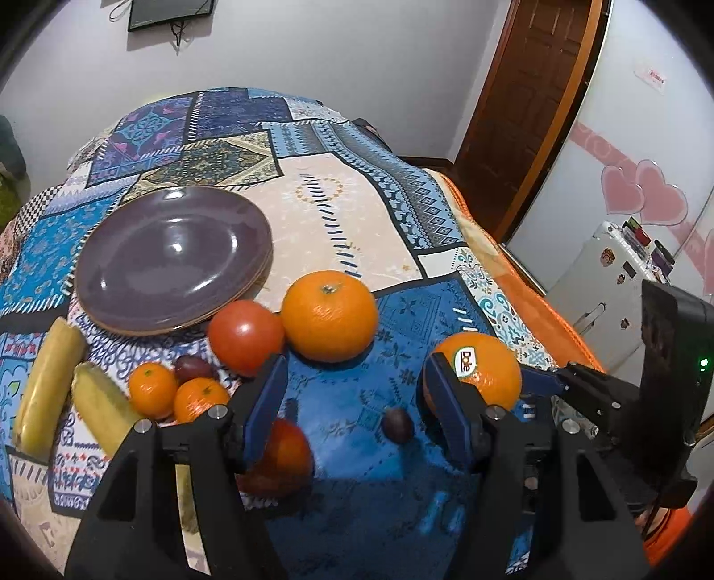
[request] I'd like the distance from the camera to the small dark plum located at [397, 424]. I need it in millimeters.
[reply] 152 millimeters
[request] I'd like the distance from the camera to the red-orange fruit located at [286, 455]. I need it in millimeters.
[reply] 105 millimeters
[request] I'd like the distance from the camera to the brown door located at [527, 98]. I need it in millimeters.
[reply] 1268 millimeters
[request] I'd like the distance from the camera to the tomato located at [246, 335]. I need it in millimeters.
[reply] 145 millimeters
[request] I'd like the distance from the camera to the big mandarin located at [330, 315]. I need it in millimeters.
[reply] 164 millimeters
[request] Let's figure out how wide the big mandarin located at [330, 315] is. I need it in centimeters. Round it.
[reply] 6 centimeters
